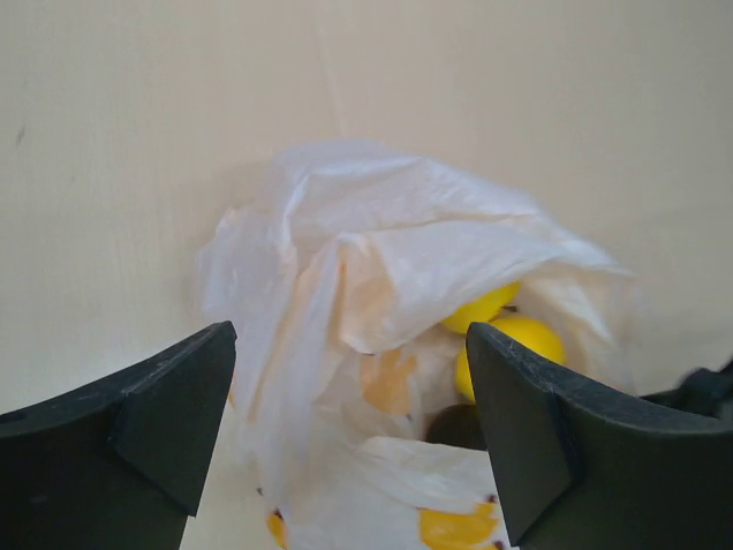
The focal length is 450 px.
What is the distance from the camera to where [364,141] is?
0.421m

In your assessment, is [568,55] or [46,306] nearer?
[46,306]

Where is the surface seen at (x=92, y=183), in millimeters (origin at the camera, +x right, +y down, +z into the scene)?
(-223, -74, 366)

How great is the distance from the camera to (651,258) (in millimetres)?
449

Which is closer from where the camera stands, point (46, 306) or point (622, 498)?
point (622, 498)

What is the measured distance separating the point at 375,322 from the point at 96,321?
0.714 feet

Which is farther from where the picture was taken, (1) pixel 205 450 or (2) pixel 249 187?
(2) pixel 249 187

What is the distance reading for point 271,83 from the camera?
427mm

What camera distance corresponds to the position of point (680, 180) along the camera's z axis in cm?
49.0

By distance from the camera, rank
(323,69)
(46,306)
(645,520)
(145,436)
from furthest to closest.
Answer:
(323,69), (46,306), (145,436), (645,520)

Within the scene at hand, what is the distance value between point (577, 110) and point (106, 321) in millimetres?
504

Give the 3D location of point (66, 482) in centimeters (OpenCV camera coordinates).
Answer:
(-4.6, 3.1, 6.7)

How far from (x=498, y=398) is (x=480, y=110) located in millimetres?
411

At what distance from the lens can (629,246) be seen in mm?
449

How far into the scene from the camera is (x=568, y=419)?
0.077 meters

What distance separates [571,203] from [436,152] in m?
0.146

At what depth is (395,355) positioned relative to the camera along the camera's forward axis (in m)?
0.346

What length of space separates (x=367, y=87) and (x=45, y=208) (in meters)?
0.301

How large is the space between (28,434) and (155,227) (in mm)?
333

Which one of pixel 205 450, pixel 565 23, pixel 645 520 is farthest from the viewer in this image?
pixel 565 23

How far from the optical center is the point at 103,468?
0.251 ft

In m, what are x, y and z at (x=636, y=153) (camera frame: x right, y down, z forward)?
(0.296, -0.132, 0.489)

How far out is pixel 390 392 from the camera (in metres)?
0.337
